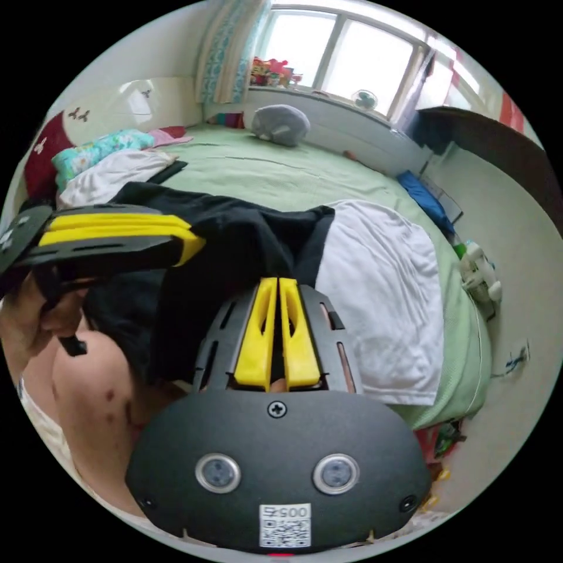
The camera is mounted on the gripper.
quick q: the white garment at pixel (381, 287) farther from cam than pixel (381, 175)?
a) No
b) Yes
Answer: a
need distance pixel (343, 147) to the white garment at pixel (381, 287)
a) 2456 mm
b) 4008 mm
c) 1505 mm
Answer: c
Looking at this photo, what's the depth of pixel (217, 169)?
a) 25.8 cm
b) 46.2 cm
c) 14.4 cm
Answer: b
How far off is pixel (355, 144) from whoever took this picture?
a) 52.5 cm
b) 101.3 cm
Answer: b
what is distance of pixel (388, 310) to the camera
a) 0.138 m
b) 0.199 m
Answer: b
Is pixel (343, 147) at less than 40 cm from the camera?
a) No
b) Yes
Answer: a
